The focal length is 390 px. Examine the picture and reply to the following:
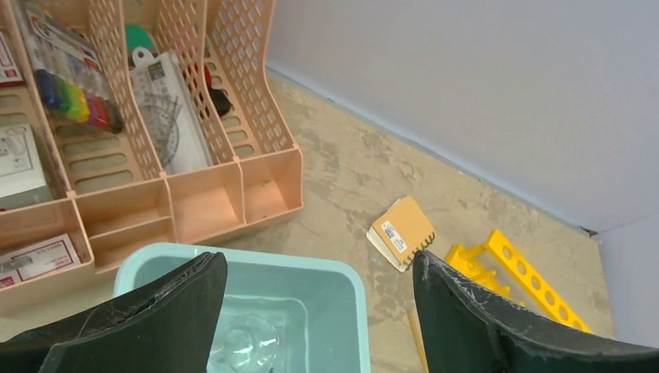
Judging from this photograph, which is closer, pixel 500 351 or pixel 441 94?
pixel 500 351

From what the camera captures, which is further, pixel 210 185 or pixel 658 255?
pixel 658 255

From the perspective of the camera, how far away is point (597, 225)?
0.868 meters

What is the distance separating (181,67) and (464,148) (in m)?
0.509

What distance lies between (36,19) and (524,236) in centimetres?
81.4

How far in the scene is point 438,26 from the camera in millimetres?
543

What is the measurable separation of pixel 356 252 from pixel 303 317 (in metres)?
0.147

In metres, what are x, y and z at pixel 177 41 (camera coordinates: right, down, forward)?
(-0.189, -0.180, 0.495)

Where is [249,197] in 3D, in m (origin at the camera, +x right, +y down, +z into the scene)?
(-0.106, 0.015, 0.526)

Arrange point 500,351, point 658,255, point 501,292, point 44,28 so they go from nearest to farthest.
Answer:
point 500,351 → point 44,28 → point 501,292 → point 658,255

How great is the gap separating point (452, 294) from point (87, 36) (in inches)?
22.41

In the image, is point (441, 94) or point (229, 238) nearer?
point (229, 238)

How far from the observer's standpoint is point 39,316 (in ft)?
1.229

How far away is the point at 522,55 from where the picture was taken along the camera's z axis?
0.555 meters

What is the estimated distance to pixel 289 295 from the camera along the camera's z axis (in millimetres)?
432

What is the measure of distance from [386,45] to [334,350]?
428mm

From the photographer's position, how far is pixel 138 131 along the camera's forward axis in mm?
436

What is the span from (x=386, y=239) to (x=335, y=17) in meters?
0.329

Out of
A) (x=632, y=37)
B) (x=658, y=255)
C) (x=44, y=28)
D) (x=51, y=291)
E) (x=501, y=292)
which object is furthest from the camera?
(x=658, y=255)

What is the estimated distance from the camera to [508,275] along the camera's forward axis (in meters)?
0.585

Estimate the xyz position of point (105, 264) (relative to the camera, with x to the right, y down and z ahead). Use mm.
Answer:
(-229, 80, 402)

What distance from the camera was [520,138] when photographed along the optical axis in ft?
2.263

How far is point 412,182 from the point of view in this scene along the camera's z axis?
683 mm
